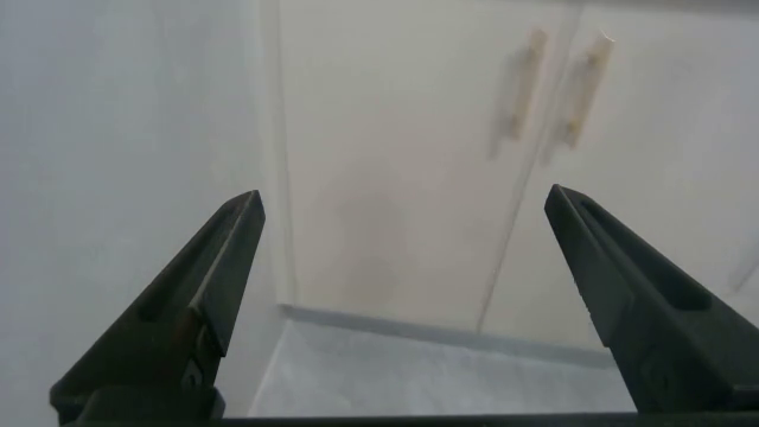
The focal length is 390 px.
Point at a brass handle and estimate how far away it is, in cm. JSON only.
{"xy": [539, 37], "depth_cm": 50.1}
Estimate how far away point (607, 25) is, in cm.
48.6
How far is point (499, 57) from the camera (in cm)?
52.0
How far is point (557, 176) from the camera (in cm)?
60.6
